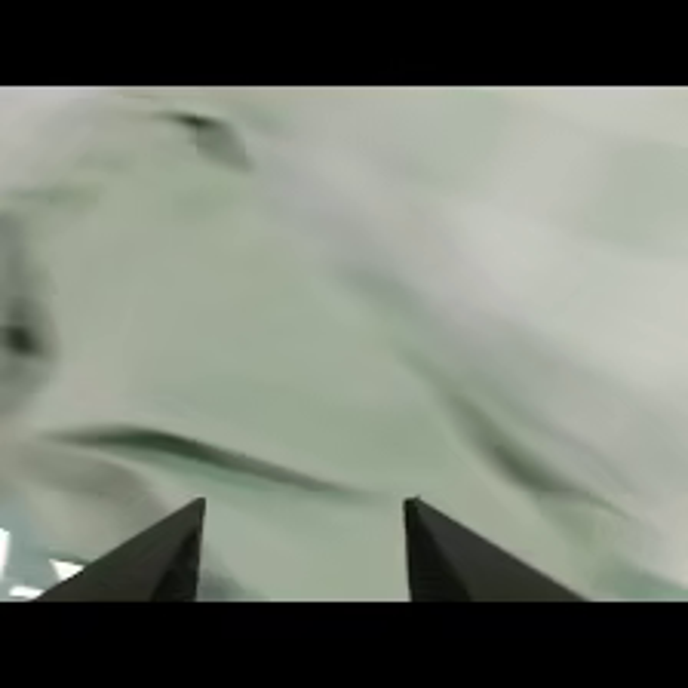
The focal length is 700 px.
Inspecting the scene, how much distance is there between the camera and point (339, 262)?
0.983 ft

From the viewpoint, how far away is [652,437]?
277 millimetres

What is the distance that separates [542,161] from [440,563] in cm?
17.7

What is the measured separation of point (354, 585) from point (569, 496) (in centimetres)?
10.0

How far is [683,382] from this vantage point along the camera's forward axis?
269 millimetres

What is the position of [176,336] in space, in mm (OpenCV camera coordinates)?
(-56, -21, 323)

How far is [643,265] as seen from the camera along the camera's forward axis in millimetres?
265

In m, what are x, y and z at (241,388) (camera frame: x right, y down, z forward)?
(-0.026, 0.002, 0.317)

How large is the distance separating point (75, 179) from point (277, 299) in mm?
114

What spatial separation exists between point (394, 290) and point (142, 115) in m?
0.139

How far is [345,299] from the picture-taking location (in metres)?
0.301

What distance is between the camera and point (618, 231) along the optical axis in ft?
0.871

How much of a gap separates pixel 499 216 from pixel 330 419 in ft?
0.358

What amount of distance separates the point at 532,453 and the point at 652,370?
0.055 meters

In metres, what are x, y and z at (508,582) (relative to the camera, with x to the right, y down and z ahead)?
(0.041, 0.039, 0.138)

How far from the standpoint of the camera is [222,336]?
0.317 metres

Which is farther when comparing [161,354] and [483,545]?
[161,354]

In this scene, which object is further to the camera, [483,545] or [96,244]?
[96,244]

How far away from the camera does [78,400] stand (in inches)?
13.10

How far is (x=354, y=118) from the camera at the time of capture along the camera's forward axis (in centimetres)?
29.0

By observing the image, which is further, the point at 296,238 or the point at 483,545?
the point at 296,238
